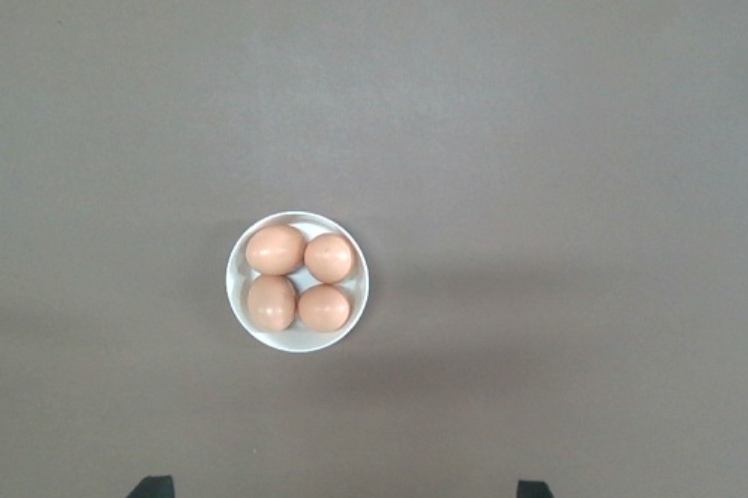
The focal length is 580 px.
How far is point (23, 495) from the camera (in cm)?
56.5
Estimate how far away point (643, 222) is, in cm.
51.9
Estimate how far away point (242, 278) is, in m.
0.50
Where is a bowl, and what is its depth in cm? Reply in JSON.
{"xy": [299, 339], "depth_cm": 49.9}
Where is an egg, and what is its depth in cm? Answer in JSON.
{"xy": [275, 249], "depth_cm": 47.4}
